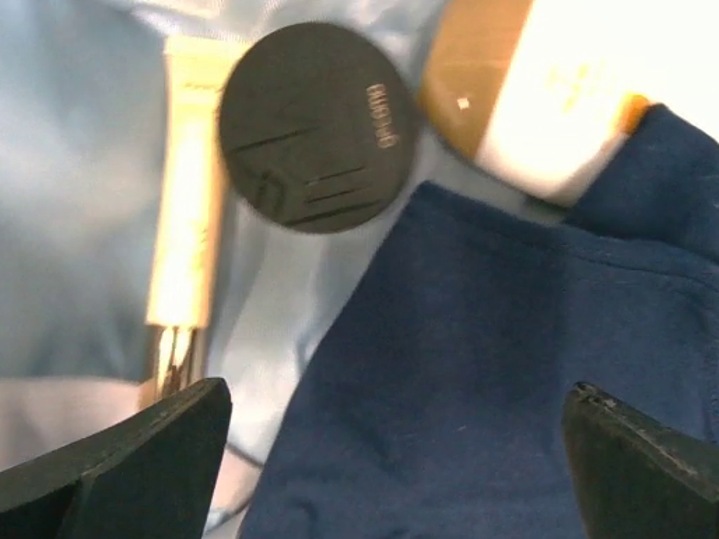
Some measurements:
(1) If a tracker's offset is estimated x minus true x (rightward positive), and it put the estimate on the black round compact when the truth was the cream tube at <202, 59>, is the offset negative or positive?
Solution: Positive.
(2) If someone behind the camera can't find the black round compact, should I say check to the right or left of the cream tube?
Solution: Right.
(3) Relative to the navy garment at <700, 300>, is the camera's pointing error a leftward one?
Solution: Yes.
